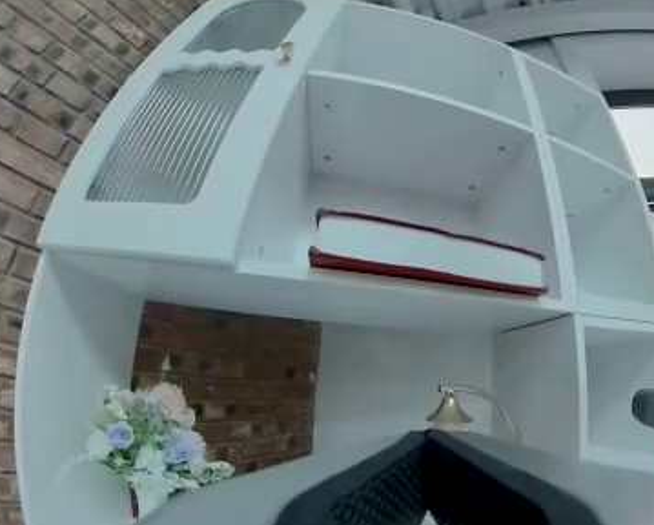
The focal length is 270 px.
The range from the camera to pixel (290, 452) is 823 millimeters.
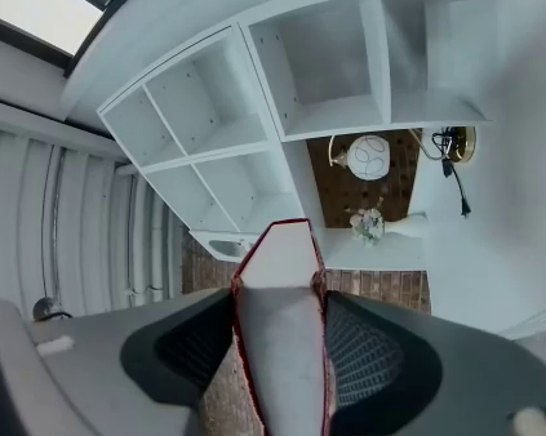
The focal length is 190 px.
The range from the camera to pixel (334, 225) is 1160 millimeters.
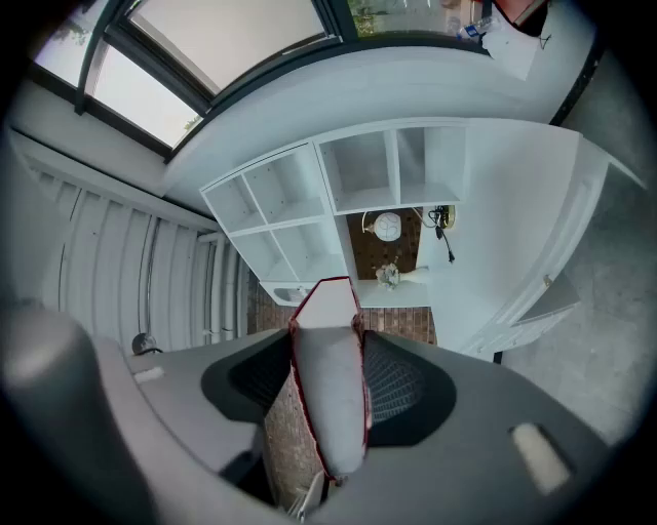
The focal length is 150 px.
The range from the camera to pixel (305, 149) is 458 millimeters.
